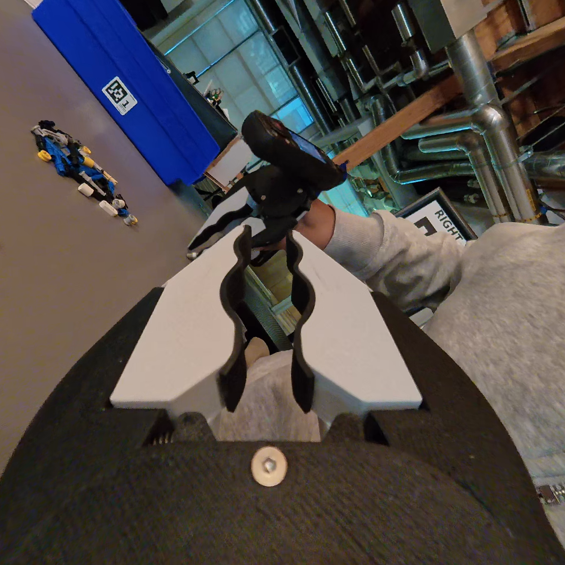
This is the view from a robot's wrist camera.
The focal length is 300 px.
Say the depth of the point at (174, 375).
approx. 7.0 cm
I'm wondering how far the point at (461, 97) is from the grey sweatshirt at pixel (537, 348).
approx. 357.8 cm
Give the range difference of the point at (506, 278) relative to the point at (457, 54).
approx. -194.3 cm
